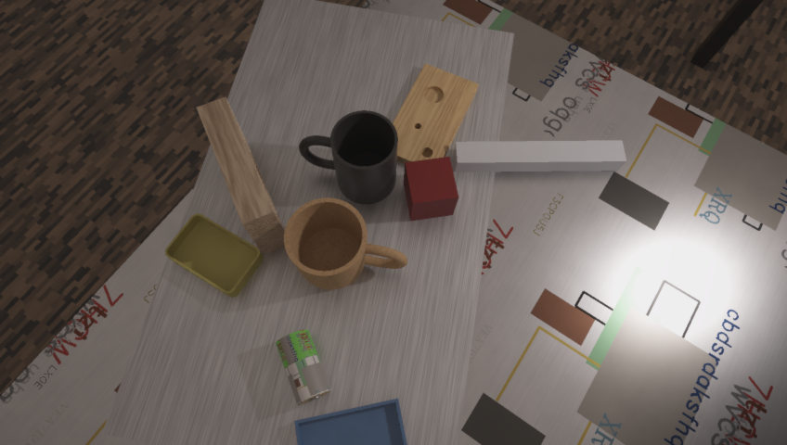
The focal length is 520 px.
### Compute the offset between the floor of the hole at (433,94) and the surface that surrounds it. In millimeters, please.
6

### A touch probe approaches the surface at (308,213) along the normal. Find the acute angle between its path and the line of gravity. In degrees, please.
87

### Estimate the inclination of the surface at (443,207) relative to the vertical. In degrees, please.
0

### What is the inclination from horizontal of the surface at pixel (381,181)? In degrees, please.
90

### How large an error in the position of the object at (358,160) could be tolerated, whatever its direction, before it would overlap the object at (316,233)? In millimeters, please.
28

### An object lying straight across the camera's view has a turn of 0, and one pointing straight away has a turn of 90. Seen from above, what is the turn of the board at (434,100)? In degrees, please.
65

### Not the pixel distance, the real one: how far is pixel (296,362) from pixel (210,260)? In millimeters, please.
150

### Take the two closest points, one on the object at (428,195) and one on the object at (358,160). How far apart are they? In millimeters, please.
8

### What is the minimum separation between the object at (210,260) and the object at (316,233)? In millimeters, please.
35

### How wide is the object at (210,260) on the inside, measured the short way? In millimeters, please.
50

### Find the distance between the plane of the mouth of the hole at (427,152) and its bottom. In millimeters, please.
10

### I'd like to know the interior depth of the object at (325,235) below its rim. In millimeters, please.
61

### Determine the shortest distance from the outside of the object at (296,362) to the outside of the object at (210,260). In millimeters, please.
69

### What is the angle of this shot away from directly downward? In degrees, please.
22

